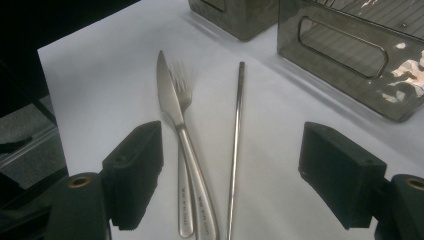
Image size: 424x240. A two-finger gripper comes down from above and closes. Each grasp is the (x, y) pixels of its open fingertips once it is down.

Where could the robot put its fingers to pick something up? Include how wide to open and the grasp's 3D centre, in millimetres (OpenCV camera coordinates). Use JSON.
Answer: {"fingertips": [[154, 116], [191, 102]], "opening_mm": 43, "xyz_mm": [-43, -12, 244]}

